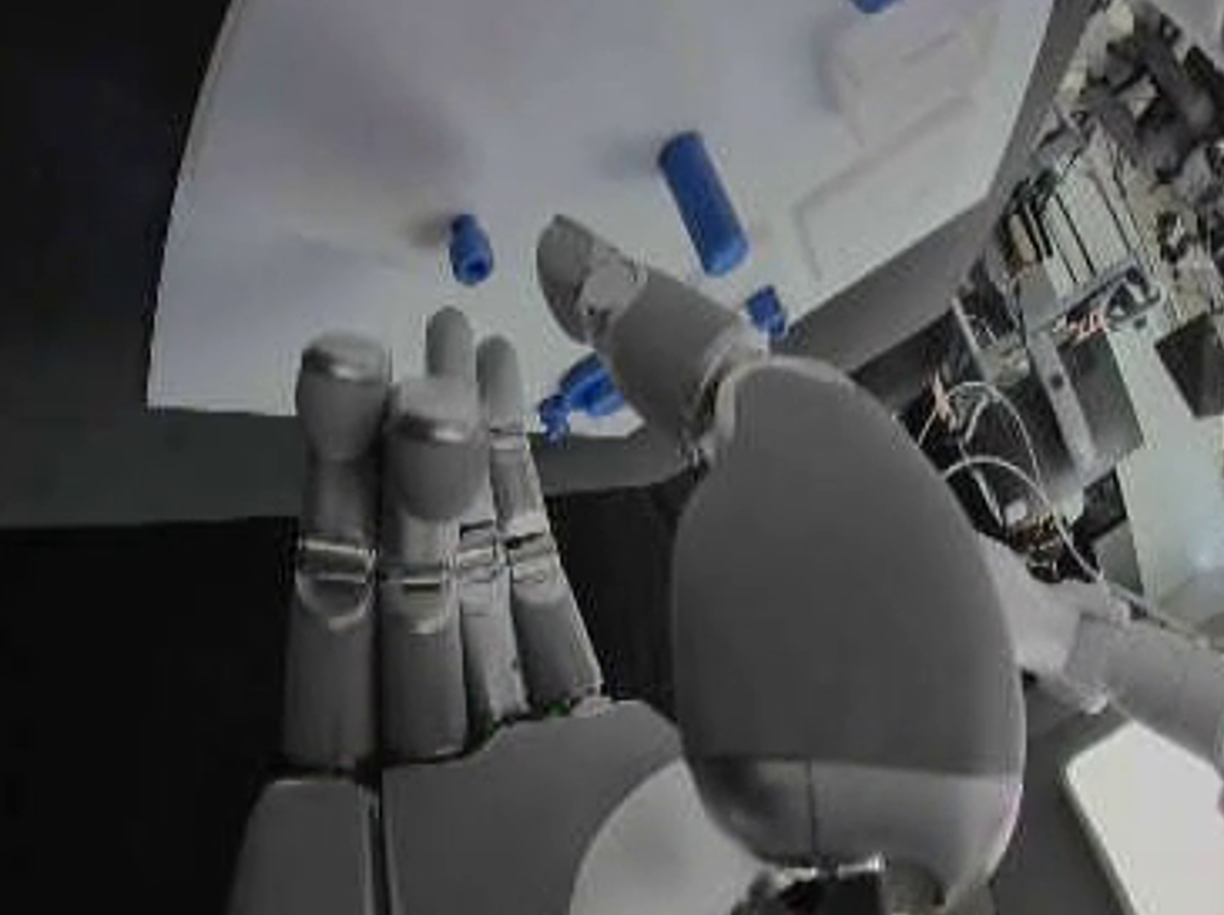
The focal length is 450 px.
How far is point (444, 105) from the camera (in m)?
0.101
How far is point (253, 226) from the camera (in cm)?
10.2
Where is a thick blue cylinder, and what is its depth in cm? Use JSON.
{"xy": [705, 206], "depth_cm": 13.2}
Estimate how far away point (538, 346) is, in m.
0.244
